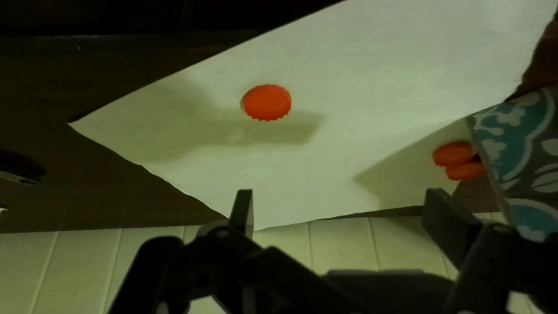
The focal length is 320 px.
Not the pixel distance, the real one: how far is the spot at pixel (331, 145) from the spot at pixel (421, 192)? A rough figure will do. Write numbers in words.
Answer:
fifteen centimetres
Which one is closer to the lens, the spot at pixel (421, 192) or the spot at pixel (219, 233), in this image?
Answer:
the spot at pixel (219, 233)
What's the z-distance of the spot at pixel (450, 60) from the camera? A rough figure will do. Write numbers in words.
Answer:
nineteen centimetres
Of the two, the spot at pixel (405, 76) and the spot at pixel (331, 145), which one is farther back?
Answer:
the spot at pixel (331, 145)
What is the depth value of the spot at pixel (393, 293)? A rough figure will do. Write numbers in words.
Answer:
nine centimetres
